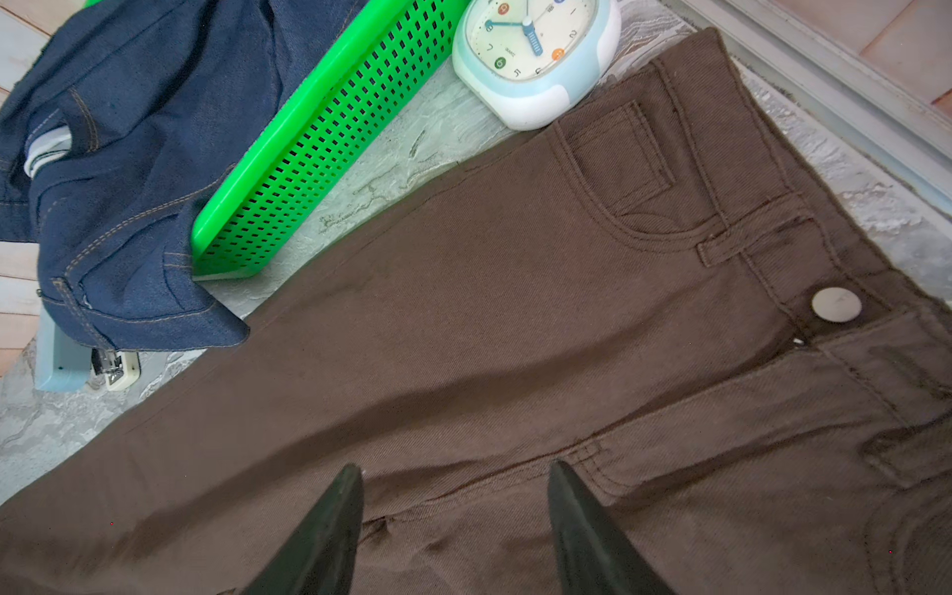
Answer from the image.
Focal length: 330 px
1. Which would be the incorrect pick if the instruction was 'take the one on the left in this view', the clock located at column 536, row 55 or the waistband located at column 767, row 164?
the waistband
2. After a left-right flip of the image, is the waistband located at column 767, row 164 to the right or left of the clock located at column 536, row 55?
left
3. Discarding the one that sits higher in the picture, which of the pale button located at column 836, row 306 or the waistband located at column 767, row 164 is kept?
the pale button
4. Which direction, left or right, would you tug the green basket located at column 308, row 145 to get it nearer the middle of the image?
right
